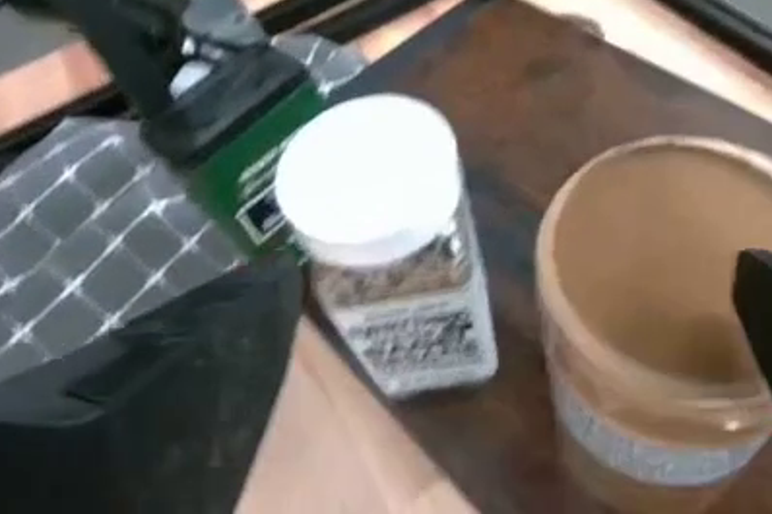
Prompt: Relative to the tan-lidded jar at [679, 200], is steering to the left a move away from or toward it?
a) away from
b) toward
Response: a)

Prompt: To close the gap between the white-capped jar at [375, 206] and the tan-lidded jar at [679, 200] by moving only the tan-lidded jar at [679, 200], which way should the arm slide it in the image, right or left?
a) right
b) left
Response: b)

